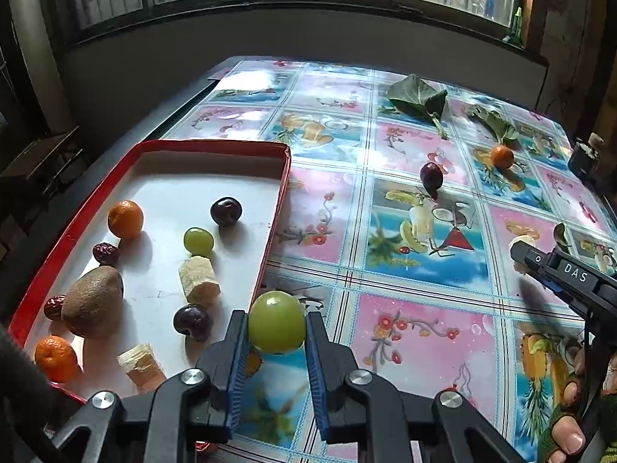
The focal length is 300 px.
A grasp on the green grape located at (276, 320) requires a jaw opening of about 0.022 meters.
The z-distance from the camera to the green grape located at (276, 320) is 0.110 meters.
